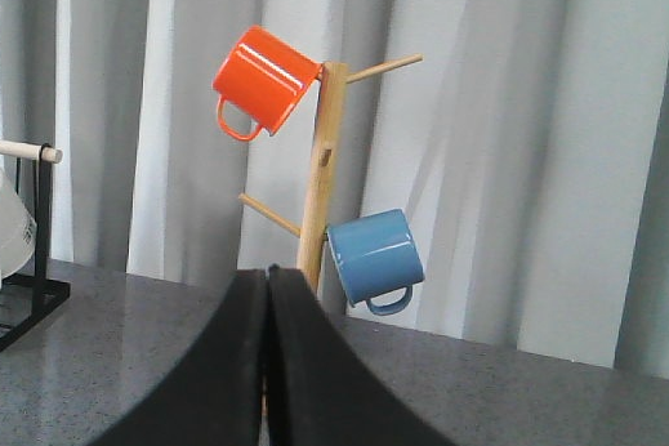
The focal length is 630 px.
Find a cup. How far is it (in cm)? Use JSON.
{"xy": [374, 246], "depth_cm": 53.1}
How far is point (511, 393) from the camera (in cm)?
59.7
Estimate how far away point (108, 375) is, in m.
0.559
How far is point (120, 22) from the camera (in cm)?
75.6
